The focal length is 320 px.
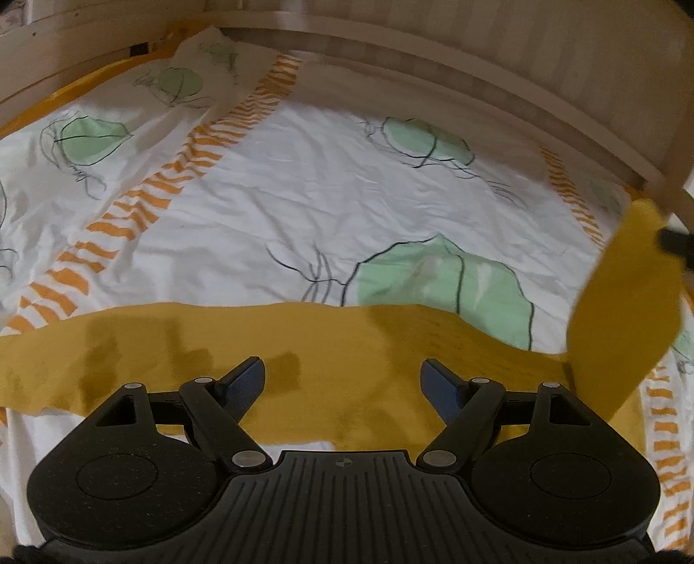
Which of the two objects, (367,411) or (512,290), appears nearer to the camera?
(367,411)

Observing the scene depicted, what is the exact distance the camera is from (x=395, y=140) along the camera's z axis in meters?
0.619

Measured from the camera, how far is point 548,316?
1.124 feet

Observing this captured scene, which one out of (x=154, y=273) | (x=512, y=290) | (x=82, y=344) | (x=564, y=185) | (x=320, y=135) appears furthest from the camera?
(x=564, y=185)

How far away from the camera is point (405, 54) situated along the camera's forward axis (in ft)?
2.546

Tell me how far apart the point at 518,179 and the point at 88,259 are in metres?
0.790

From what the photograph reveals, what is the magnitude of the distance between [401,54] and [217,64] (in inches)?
21.07

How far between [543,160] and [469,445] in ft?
3.037

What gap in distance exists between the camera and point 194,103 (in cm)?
51.4

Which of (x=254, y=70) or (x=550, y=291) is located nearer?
(x=550, y=291)

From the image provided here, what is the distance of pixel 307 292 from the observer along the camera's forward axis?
0.320m

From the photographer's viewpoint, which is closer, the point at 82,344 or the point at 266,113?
the point at 82,344

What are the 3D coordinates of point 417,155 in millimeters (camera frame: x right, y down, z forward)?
(145, -266, 583)

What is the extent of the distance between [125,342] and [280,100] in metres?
0.638

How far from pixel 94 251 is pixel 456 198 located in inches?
20.78

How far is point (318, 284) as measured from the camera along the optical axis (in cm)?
33.0

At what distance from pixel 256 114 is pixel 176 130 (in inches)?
6.92

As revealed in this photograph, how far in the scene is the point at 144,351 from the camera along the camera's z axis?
0.739 feet

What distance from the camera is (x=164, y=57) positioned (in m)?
0.539

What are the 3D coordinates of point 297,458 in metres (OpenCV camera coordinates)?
(-0.010, 0.035, 0.062)

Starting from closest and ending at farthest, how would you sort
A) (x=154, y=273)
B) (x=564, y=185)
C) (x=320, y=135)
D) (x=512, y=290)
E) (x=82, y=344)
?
1. (x=82, y=344)
2. (x=154, y=273)
3. (x=512, y=290)
4. (x=320, y=135)
5. (x=564, y=185)

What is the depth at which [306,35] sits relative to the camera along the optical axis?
2.533ft

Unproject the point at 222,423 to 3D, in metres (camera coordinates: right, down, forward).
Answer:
(-0.031, 0.034, 0.074)
